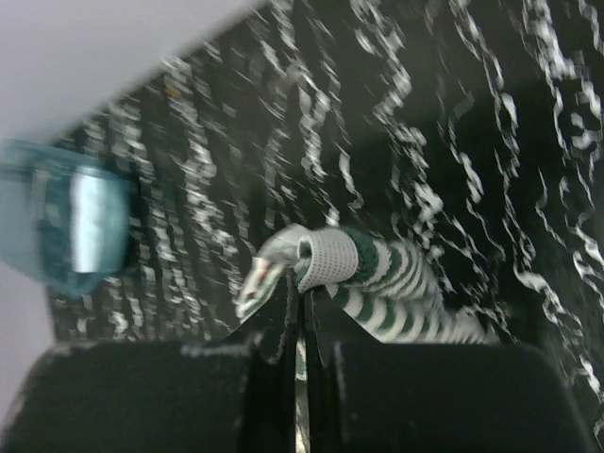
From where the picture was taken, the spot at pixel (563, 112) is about 0.378m away.
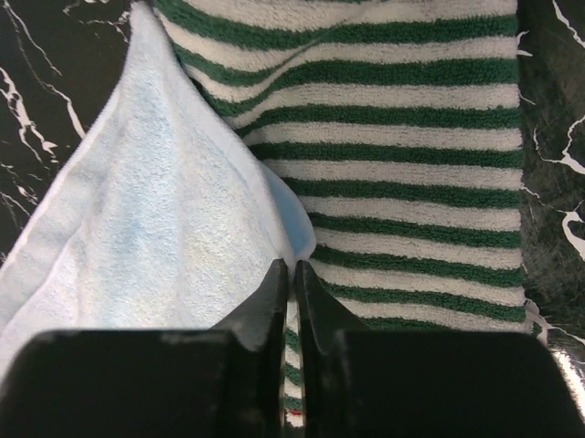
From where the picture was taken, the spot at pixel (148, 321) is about 0.267m away.
